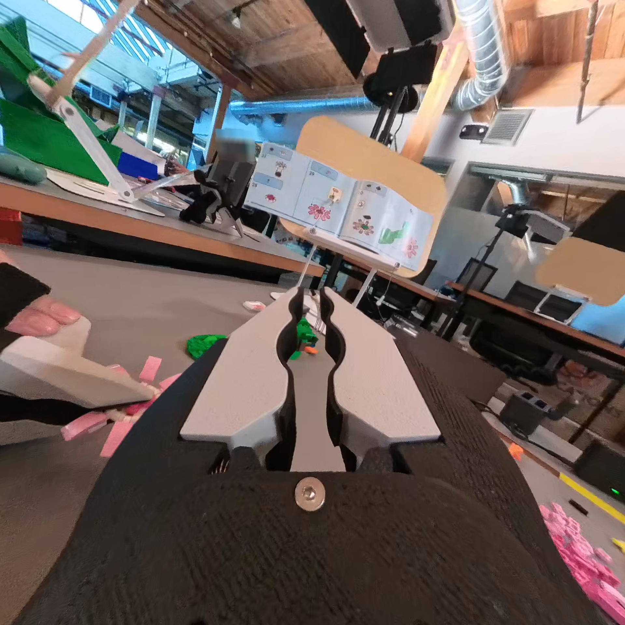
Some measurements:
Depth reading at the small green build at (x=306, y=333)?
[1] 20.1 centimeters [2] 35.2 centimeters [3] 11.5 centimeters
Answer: 2
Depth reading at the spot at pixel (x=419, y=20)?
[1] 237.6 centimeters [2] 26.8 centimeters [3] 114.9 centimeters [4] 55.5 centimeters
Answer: 4
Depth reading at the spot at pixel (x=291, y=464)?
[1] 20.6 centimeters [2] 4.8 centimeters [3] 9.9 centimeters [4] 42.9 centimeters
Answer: 1
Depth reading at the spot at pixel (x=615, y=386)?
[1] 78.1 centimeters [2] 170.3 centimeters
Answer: 2
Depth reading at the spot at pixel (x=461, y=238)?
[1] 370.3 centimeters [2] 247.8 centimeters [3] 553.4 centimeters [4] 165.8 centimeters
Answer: 1
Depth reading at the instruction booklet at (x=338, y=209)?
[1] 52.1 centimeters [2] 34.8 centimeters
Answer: 1
